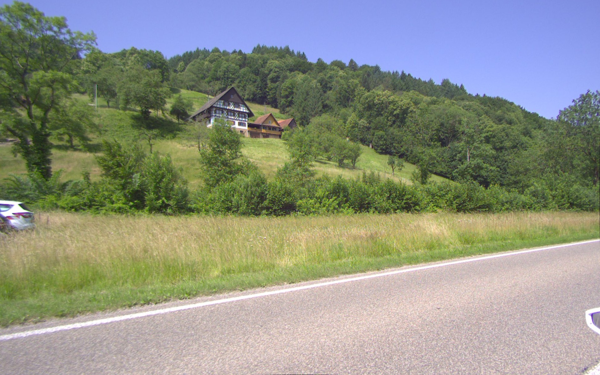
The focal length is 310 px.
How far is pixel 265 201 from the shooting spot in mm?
27009

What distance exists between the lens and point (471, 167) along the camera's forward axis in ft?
181

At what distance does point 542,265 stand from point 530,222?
7625 millimetres

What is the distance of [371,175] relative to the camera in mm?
49161

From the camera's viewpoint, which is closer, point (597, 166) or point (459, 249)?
point (459, 249)

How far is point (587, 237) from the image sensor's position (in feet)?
39.3

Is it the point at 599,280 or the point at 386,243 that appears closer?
the point at 599,280

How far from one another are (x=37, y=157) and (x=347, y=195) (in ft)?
109

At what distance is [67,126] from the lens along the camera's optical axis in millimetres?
36293

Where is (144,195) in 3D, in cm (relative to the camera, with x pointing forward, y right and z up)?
(2674, -1371, -45)

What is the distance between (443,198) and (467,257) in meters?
27.1

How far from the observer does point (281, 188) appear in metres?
27.9

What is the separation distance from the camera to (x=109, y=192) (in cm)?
2510

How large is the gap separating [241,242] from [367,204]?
2500cm

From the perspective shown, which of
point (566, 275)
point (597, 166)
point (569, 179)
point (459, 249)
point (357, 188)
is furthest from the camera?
point (597, 166)

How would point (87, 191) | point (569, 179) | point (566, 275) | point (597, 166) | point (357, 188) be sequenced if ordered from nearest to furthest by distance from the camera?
point (566, 275), point (87, 191), point (357, 188), point (569, 179), point (597, 166)

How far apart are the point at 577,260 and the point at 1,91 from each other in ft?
154

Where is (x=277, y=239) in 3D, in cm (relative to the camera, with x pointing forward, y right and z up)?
(788, -64, -121)

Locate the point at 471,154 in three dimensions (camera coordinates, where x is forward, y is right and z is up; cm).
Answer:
(5640, 3107, 620)

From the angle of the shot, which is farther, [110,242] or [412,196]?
[412,196]

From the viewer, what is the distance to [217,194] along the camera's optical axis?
28.6 meters

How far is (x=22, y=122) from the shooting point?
3139 centimetres

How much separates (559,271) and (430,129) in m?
46.9
